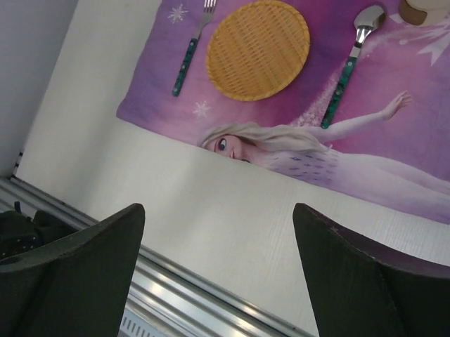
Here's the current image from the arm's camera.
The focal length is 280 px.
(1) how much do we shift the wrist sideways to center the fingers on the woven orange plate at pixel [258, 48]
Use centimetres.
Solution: right by 6 cm
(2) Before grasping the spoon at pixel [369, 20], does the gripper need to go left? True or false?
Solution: false
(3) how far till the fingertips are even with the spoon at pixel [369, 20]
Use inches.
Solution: 14 in
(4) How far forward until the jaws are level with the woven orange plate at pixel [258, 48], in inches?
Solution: 15 in
